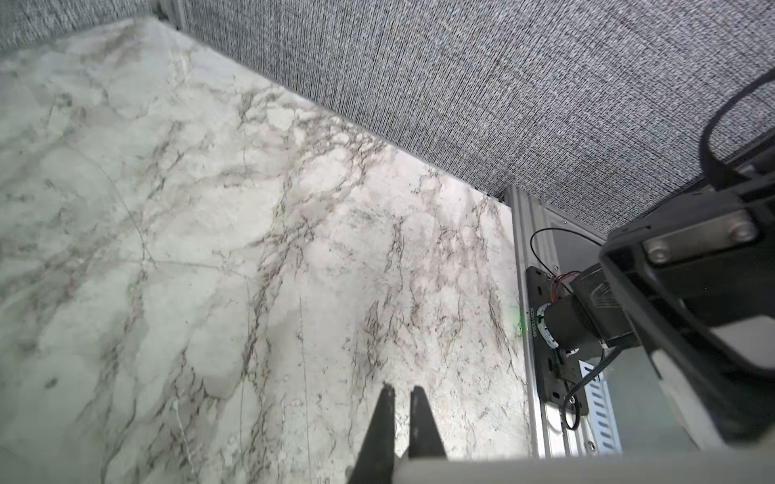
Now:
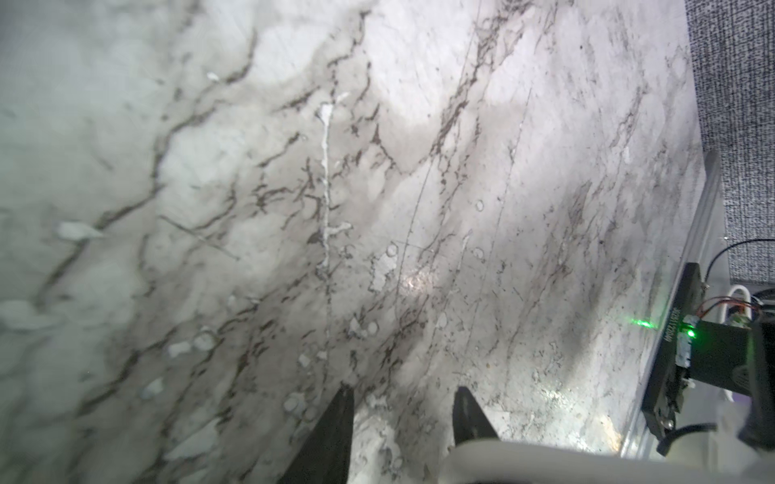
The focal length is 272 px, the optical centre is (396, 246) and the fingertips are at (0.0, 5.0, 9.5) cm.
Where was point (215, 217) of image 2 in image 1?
out of view
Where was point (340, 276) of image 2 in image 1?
[203, 472]
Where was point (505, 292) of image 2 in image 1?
[328, 410]
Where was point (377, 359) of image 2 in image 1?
out of view
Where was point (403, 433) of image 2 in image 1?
out of view
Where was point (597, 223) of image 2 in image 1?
[398, 317]
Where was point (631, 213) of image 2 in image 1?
[432, 287]
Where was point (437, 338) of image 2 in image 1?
[282, 467]
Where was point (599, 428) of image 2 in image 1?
[489, 444]
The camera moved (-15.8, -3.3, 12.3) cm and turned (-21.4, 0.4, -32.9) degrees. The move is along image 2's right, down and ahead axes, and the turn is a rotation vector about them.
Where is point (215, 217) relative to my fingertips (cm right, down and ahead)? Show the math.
Same point in image 1: out of view, so can't triangulate
Depth by eye ≈ 7.3 cm
Right of the camera = (x - centre x) × depth / focal length = (215 - 396) × 7.3 / 272 = -4.9 cm
Down from the camera = (y - centre y) × depth / focal length = (217 - 246) × 7.3 / 272 = -0.8 cm
From the fingertips = (right, down, depth) - fingertips = (-4.9, -0.8, 7.3) - (0.0, 5.0, 9.5) = (-4.9, -5.8, -2.2) cm
Between the fingers? no
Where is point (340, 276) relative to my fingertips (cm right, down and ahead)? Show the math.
Same point in image 1: (203, 472)
Lens distortion: small
Corrected for the turn = (203, 472) rotated by (21.4, -0.4, 32.9) degrees = (171, 227)
Disparity in x = 171 - 340 = -169 px
Pixels from centre = 171 - 396 = -225 px
Depth = (focal length × move right - pixels from centre × move ahead) / disparity = (272 × (-15.8) - (-225) × 12.3) / (-169) = (-4297.6 - (-2767.5)) / (-169) = -1530.1 / (-169) = 9.1 cm
Right of the camera = (x - centre x) × depth / focal length = (340 - 396) × 9.1 / 272 = -1.9 cm
Down from the camera = (y - centre y) × depth / focal length = (276 - 246) × 9.1 / 272 = 1.0 cm
From the fingertips = (right, down, depth) - fingertips = (-1.9, 1.0, 9.1) - (0.0, 5.0, 9.5) = (-1.9, -4.0, -0.4) cm
Between the fingers? no
